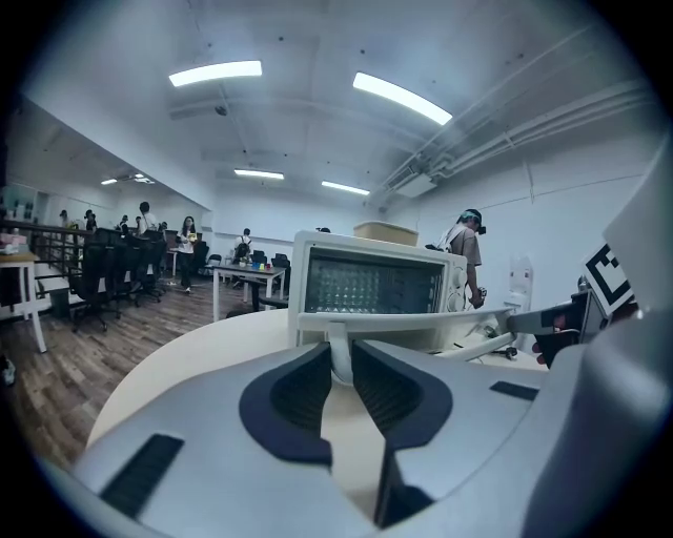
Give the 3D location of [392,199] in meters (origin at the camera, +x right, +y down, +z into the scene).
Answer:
(1.617, -1.937, 4.297)

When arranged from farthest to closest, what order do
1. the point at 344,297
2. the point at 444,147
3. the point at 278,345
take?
1. the point at 444,147
2. the point at 344,297
3. the point at 278,345

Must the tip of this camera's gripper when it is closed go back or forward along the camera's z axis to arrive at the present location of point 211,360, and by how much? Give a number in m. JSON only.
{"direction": "forward", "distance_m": 0.135}

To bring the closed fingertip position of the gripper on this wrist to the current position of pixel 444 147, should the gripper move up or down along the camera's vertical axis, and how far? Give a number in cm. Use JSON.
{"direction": "up", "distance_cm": 206.6}

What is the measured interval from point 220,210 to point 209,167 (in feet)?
3.996

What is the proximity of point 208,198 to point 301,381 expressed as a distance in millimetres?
5086

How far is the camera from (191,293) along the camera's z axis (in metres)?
2.433

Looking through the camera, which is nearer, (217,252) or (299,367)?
(299,367)

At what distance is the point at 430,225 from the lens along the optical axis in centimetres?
307.4

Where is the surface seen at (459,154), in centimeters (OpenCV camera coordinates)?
(201.4, -183.2, 192.0)

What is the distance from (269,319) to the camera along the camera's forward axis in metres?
0.522

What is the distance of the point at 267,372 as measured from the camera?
0.063 metres

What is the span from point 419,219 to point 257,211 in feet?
13.900

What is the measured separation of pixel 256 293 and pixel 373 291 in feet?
3.575

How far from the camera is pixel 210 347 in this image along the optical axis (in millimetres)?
287

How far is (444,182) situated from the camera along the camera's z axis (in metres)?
2.726

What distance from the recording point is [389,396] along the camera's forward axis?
0.224 feet

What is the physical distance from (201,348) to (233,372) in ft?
1.194

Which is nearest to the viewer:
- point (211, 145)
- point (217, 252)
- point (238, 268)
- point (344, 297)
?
point (344, 297)

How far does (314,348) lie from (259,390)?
4.7 cm

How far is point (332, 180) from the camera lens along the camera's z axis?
13.169 ft

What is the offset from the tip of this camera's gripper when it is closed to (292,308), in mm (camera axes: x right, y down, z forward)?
(-81, 18, 142)

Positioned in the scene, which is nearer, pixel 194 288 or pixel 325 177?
pixel 194 288

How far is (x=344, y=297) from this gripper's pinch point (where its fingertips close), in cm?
42.3

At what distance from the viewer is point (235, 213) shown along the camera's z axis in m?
3.889

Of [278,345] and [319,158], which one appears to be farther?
[319,158]

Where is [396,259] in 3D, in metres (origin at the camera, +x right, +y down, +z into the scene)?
(0.123, -0.013, 0.315)
